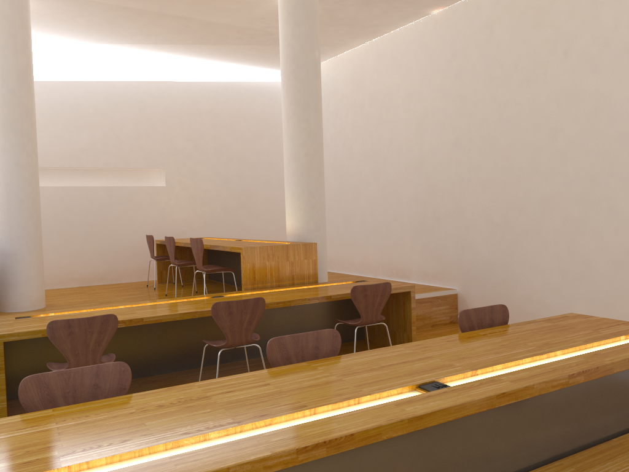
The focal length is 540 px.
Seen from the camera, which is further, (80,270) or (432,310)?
(80,270)

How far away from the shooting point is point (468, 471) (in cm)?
183

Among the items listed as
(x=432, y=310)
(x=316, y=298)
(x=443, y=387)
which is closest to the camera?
(x=443, y=387)

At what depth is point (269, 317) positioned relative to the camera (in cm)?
487

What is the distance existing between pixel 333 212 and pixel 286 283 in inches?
133

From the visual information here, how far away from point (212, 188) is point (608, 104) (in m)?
5.64

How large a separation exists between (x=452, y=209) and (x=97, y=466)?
5151 millimetres

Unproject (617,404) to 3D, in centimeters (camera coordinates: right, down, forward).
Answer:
(125, 70, 225)

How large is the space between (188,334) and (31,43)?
11.7 feet

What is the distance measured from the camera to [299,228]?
5.63 m

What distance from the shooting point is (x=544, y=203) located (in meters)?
5.03

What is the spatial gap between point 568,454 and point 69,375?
6.30 ft

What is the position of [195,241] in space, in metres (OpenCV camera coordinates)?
(-1.13, 0.05, 5.19)

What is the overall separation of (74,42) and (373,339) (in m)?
5.40

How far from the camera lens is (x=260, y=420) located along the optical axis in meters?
1.70

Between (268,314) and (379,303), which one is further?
(268,314)

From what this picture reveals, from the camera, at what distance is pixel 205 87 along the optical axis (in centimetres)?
836

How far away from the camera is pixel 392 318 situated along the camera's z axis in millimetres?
4996

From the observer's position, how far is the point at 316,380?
6.86 ft

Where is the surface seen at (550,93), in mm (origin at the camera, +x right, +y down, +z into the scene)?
(2134, -1285, 4922)

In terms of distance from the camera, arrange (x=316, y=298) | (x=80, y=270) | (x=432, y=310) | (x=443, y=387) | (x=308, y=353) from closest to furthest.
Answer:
(x=443, y=387) → (x=308, y=353) → (x=316, y=298) → (x=432, y=310) → (x=80, y=270)

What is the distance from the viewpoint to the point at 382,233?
7.21m

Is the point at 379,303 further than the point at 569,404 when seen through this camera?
Yes
